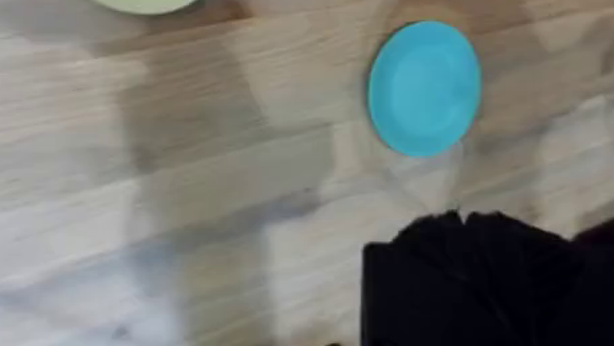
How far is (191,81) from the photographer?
36.0 centimetres

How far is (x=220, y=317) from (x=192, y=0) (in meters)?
0.24

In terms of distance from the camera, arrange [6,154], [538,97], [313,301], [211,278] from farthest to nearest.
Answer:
1. [538,97]
2. [313,301]
3. [211,278]
4. [6,154]

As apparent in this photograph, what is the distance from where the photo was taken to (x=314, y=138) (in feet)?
1.31

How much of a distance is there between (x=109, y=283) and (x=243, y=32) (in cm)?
20.7

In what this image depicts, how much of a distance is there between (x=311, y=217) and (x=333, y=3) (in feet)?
0.57

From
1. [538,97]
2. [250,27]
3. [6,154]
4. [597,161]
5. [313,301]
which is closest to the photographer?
[6,154]

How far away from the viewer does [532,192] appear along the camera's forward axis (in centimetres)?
49.8

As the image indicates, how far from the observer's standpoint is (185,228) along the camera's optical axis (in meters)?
0.38

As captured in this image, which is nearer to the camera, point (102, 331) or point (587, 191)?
point (102, 331)

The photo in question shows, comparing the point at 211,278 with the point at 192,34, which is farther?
the point at 211,278

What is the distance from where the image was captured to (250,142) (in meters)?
0.38

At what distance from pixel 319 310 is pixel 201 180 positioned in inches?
6.25

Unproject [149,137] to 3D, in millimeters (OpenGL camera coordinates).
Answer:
(-110, 25, -357)

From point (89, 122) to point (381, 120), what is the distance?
21.9cm

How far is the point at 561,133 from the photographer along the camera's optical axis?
19.50 inches

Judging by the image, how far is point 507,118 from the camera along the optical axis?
0.47m

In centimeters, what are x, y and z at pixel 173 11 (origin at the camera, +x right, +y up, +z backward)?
(-9.0, 11.0, -34.7)

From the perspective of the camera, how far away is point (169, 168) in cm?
36.6

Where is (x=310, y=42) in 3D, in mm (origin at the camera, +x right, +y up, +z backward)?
(3, 101, -384)

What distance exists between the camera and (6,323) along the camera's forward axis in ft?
1.14

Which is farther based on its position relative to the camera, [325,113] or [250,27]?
[325,113]

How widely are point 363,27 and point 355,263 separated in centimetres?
20.4
